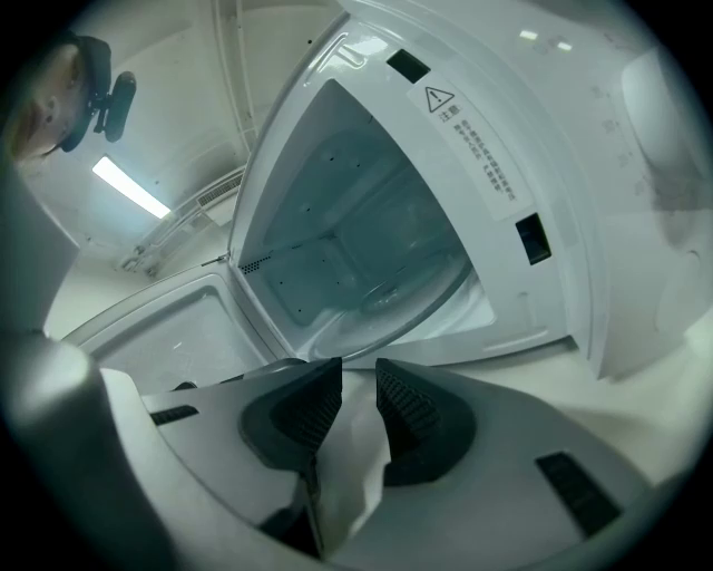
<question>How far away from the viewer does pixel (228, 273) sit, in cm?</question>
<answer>Roughly 23.8 centimetres.</answer>
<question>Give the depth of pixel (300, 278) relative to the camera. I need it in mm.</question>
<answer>It's about 338 millimetres away.</answer>
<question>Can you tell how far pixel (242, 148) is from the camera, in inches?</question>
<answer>I'd say 81.6 inches.</answer>
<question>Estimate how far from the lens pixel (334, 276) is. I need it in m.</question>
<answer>Around 0.411 metres.</answer>
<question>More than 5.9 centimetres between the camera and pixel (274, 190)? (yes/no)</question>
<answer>Yes.</answer>
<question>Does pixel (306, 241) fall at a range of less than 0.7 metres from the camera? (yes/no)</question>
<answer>Yes.</answer>
